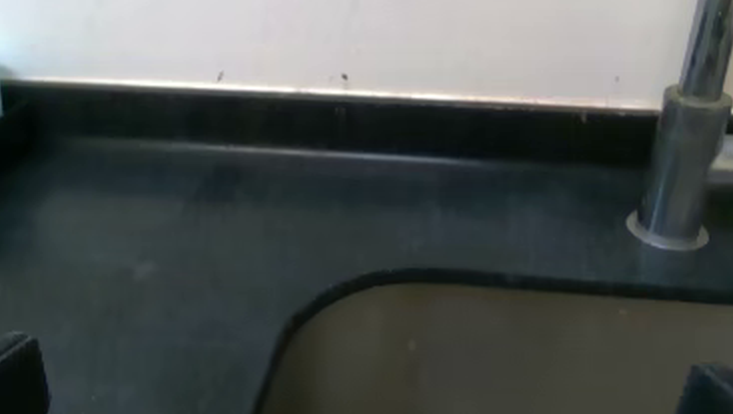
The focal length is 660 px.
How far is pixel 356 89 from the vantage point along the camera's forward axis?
0.505 meters

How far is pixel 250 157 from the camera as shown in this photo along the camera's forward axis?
508 mm

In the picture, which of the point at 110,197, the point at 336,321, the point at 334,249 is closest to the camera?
the point at 336,321

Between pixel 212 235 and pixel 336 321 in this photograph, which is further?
pixel 212 235

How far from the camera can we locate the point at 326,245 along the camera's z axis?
41.0 cm

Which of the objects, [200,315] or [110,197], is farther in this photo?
[110,197]

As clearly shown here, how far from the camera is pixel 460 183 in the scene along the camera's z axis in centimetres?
47.1

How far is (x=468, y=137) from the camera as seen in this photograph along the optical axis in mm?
491

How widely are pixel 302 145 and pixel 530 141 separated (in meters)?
0.174

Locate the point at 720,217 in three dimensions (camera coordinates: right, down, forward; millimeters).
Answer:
(233, 6, 433)

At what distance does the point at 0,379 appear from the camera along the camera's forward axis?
9.0 centimetres

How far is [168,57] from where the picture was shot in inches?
20.14

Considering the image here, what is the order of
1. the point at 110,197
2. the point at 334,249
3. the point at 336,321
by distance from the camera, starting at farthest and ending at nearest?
the point at 110,197 → the point at 334,249 → the point at 336,321

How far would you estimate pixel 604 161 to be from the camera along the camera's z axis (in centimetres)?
48.7

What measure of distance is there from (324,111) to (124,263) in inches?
7.28

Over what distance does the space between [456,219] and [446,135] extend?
0.085 meters

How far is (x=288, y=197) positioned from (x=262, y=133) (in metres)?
0.079

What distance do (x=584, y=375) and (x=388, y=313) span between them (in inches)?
4.24

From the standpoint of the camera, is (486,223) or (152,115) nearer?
(486,223)

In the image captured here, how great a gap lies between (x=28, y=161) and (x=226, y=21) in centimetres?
19.1

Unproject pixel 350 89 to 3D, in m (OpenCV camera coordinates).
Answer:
(-0.012, -0.092, 0.505)

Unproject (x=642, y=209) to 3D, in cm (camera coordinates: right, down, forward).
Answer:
(17.6, 0.1, 42.1)

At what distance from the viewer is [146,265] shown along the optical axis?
1.303 feet
